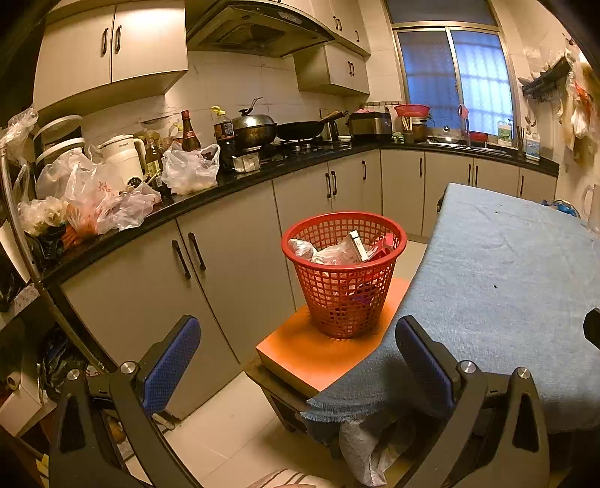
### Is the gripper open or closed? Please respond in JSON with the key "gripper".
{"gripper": "open"}

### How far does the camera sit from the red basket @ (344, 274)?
31.1cm

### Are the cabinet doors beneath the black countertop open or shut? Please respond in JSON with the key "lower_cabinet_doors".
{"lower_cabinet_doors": "shut"}

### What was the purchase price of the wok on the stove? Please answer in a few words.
The photo cannot show that.

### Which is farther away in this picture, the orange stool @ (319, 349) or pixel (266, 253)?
pixel (266, 253)

